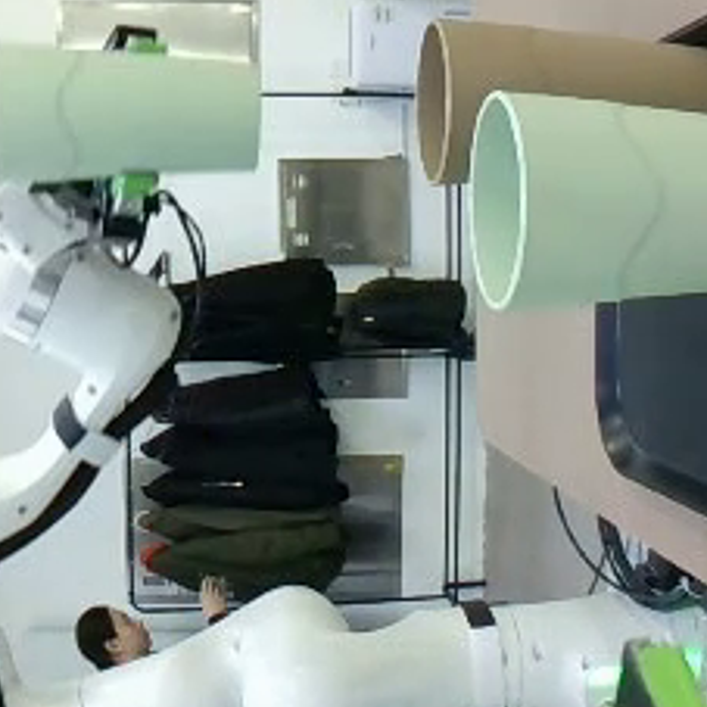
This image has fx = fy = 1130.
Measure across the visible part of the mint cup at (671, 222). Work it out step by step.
Physical size: about 7.2 cm
Endpoints: (671, 110), (671, 294)
Apparent size = 294 - 110 = 184 px
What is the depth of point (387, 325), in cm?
397.3
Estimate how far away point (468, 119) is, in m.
0.526
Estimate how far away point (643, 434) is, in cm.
68.7
